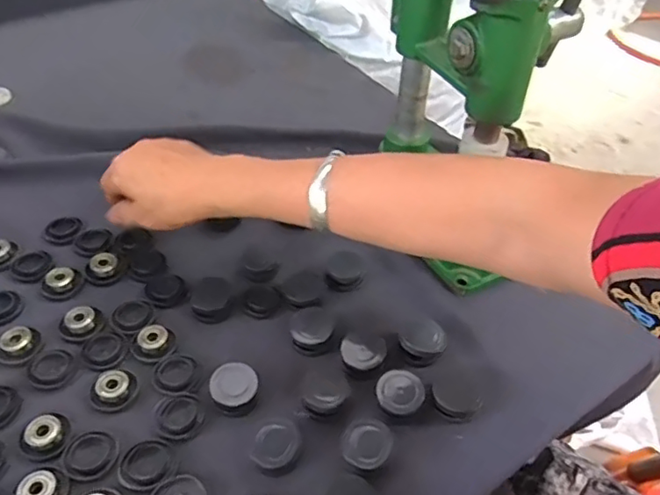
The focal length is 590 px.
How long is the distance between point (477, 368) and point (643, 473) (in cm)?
51.1

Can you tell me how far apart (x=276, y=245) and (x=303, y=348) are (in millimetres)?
103

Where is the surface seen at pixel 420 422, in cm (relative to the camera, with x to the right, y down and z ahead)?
(6.3, 12.2, 40.7)

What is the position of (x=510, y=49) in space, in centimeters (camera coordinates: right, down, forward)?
(12.9, -14.2, 41.9)

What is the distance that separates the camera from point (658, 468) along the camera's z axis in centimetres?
74.6

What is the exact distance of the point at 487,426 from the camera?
41.4 centimetres

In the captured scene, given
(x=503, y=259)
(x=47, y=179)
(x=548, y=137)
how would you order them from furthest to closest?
1. (x=548, y=137)
2. (x=47, y=179)
3. (x=503, y=259)

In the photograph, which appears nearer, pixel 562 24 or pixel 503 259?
pixel 503 259

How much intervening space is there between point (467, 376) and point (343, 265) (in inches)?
5.52

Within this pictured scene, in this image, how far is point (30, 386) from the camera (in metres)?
0.42

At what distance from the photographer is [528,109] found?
5.179 ft

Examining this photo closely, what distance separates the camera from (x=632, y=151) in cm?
151.7

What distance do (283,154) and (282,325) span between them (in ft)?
0.77

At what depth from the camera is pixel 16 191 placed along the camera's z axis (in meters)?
0.57

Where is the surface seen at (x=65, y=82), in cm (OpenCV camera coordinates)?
(-31.6, -19.8, 71.2)

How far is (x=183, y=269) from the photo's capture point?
1.648ft

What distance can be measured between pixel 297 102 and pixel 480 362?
37.7 cm

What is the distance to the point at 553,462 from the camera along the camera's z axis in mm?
469

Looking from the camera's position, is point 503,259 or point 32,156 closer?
point 503,259

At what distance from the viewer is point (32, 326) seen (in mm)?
463

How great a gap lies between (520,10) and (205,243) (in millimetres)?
308

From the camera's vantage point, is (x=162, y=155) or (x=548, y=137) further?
(x=548, y=137)

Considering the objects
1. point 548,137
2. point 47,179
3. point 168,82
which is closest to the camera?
point 47,179
